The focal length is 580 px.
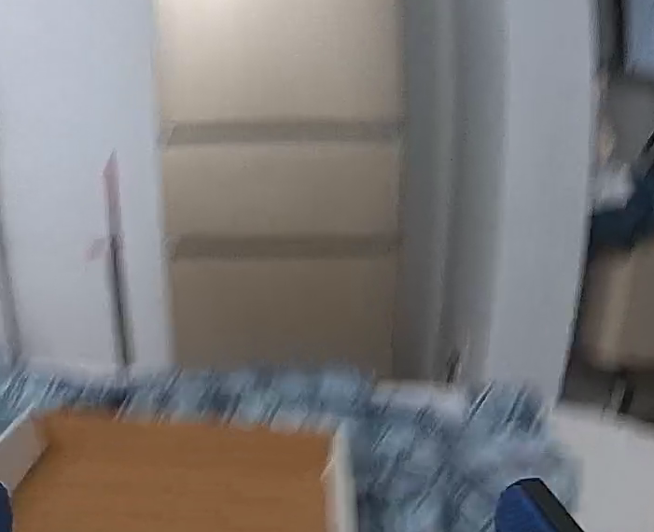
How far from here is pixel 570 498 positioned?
36.5 cm

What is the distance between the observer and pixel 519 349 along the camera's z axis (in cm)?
141.1

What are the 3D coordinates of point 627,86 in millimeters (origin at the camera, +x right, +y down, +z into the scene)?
(1013, -607, 1663)

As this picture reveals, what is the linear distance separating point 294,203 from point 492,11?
0.71m

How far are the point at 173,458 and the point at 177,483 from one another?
0.075 feet

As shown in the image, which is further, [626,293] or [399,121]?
[626,293]

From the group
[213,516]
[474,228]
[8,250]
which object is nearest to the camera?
[213,516]

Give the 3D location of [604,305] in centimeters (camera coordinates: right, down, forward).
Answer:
(75.4, 9.2, 142.4)

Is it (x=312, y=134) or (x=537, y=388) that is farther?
(x=537, y=388)

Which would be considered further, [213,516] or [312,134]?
[312,134]

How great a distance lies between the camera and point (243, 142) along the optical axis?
1.18 m

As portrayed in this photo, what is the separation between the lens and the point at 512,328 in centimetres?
139.6

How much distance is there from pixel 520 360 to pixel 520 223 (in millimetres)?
356

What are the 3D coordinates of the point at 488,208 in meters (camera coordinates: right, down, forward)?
(0.410, -0.148, 1.412)

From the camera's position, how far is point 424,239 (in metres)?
1.80

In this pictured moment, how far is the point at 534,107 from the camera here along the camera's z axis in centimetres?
126.0

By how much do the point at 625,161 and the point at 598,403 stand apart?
0.86 m

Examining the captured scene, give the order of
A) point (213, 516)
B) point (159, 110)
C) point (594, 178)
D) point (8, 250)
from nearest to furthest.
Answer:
point (213, 516), point (159, 110), point (594, 178), point (8, 250)

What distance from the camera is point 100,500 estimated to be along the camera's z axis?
35.1 centimetres

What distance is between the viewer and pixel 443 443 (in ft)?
1.28

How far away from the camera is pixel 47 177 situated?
1653 mm

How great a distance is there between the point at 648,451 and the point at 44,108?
1773 millimetres

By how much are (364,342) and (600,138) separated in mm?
783
